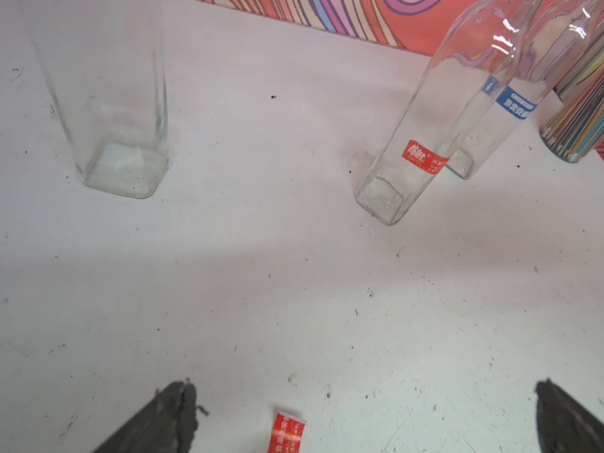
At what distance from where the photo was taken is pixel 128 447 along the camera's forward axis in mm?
81

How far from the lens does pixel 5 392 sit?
231 mm

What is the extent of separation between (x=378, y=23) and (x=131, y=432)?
0.609m

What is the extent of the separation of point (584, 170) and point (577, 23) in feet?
1.125

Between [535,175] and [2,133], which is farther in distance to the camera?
[535,175]

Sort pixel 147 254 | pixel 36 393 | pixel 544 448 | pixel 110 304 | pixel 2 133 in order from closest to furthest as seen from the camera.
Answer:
pixel 544 448 → pixel 36 393 → pixel 110 304 → pixel 147 254 → pixel 2 133

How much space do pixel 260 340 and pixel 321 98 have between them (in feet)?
0.938

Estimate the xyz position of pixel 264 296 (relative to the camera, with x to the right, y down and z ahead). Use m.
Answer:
(-0.027, 0.051, 0.290)

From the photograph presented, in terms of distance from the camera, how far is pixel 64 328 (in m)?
0.252

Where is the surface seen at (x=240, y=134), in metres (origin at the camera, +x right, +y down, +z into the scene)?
(-0.061, -0.091, 0.370)

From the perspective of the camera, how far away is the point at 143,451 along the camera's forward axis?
8.5cm

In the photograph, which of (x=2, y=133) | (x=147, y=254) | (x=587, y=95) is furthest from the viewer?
(x=587, y=95)

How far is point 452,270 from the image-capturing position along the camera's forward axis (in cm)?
34.7

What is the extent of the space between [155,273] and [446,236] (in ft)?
0.928

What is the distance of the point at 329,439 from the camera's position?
0.249 metres

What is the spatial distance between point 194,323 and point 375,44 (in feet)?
1.538

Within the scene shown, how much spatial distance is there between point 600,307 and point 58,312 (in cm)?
52.7

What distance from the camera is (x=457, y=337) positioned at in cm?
31.0

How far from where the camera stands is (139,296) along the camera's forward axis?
270 mm

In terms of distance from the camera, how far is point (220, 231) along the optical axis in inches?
12.23

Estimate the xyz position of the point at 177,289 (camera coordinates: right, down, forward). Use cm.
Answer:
(-8.9, 4.2, 27.9)

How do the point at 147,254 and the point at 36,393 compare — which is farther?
the point at 147,254
